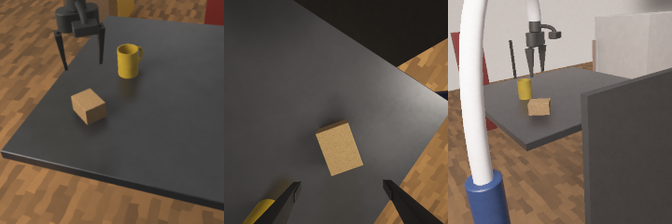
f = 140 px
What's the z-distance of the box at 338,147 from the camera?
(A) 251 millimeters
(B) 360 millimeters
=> A
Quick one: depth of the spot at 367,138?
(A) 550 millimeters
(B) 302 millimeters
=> B
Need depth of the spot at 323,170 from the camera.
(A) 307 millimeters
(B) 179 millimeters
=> A
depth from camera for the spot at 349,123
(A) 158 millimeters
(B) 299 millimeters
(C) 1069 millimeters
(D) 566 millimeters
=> B
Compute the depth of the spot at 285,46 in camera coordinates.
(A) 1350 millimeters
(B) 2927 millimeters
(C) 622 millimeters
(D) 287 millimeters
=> D
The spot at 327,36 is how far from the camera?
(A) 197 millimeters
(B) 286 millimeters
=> B
